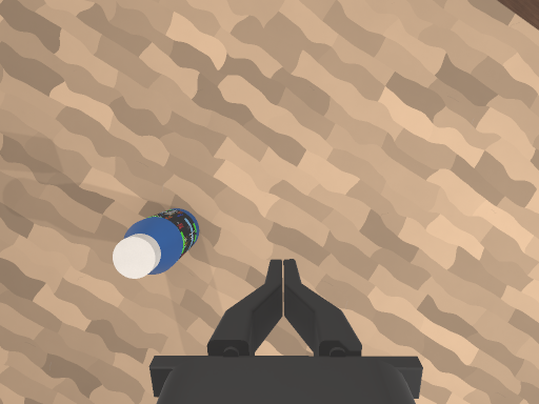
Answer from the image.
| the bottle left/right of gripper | left |
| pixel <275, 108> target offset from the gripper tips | 0.7 cm left, 7.4 cm up, 20.5 cm forward |
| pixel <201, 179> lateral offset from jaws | 8.3 cm left |
